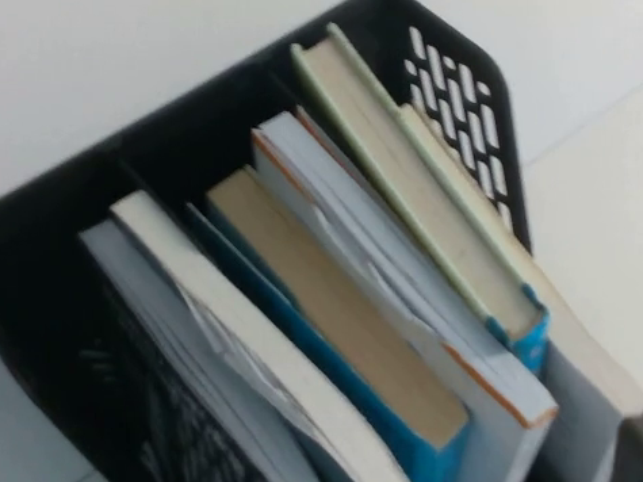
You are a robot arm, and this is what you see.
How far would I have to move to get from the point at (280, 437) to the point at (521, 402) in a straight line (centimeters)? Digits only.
10.7
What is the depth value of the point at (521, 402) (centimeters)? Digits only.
35.4
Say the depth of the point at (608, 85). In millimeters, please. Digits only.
710
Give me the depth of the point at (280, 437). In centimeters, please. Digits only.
35.6
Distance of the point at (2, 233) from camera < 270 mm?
No.
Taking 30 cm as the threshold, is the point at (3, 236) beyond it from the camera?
Yes.
